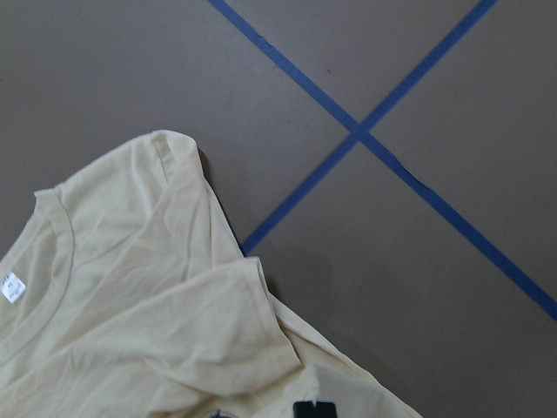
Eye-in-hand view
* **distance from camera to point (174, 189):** 0.343 m
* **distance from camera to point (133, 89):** 0.391 m
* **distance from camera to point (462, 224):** 0.303 m
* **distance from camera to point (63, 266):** 0.370 m
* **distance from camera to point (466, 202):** 0.306 m
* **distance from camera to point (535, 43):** 0.315 m
